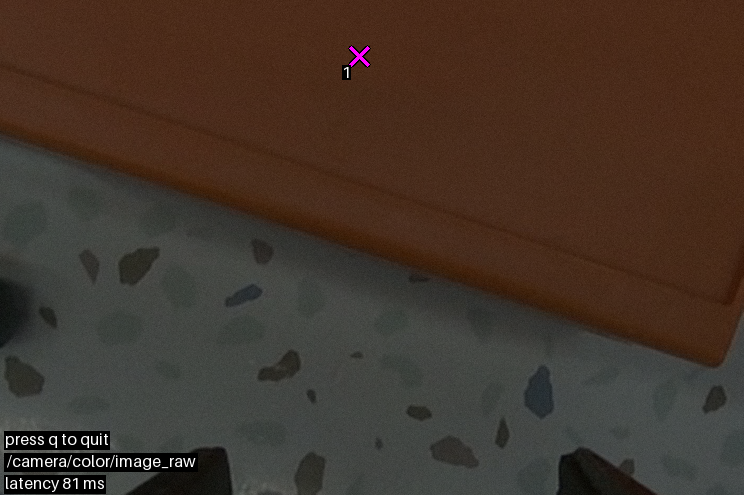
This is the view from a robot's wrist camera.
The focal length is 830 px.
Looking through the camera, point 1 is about 0.195m away.
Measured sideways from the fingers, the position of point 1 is 0.008m left.
